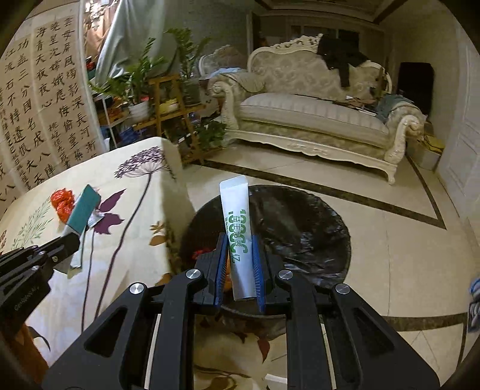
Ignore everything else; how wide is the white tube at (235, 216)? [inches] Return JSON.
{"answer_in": 0.6}
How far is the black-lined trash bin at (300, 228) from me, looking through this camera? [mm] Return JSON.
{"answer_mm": 368}
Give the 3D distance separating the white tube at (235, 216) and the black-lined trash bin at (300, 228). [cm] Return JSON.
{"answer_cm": 27.8}
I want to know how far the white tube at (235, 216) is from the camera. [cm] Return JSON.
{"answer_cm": 12.7}
